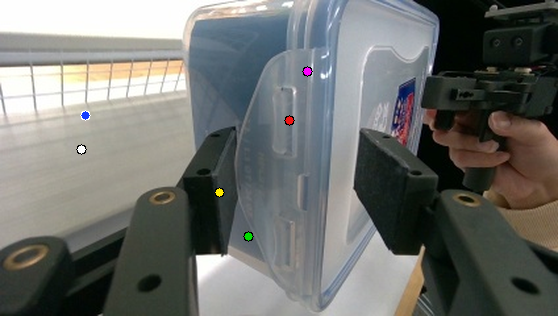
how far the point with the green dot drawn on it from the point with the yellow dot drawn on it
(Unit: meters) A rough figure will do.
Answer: about 0.07m
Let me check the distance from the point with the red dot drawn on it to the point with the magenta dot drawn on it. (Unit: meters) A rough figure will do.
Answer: about 0.02m
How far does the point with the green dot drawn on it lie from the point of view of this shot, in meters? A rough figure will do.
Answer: about 0.15m
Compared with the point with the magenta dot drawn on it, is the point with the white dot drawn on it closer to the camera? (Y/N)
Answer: N
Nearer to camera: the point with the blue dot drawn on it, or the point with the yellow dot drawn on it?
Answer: the point with the yellow dot drawn on it
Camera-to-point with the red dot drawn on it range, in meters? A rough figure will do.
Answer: about 0.10m
